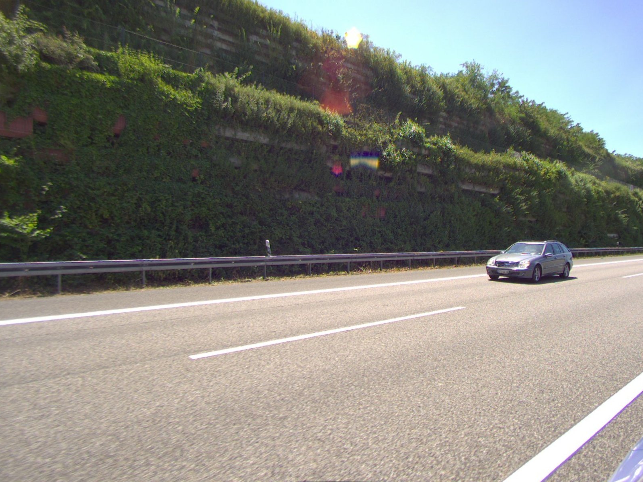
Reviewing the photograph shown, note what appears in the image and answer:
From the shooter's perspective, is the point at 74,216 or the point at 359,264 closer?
the point at 74,216

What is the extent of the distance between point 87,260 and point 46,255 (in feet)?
3.48

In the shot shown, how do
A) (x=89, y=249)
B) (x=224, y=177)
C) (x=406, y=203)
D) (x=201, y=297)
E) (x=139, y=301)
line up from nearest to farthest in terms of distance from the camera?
(x=139, y=301) → (x=201, y=297) → (x=89, y=249) → (x=224, y=177) → (x=406, y=203)

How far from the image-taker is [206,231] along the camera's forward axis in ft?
51.9

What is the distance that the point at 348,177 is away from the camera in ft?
71.1

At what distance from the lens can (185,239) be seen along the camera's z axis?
48.5ft

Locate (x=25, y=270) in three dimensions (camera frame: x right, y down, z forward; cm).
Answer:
(-707, 68, 985)

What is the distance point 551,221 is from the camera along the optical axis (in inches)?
1399

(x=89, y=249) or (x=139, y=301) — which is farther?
(x=89, y=249)

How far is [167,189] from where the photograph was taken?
1509cm

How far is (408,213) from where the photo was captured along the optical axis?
23.3 meters

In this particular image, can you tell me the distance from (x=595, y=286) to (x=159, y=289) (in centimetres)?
1269

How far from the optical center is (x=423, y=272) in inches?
647

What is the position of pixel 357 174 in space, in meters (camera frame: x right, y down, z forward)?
(2.01, -3.52, 22.01)

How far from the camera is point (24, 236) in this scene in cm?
1165

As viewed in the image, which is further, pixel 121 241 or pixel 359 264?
pixel 359 264

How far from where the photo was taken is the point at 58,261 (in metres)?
12.0

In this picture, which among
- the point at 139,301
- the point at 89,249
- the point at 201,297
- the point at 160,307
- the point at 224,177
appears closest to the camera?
the point at 160,307

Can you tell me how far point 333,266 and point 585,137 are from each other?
6286 cm

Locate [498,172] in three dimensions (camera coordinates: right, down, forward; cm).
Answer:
(1421, -528, 3131)

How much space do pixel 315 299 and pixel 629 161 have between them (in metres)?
87.4

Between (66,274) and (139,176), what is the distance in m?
4.35

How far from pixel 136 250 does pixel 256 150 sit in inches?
268
